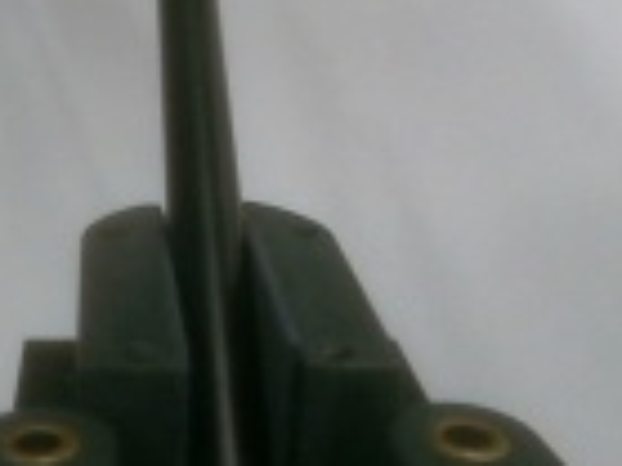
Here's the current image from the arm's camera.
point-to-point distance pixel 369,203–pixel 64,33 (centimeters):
9.5
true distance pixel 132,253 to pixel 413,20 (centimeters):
19.7
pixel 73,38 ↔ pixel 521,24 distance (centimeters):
12.2
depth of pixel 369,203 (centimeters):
22.9
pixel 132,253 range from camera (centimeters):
9.3
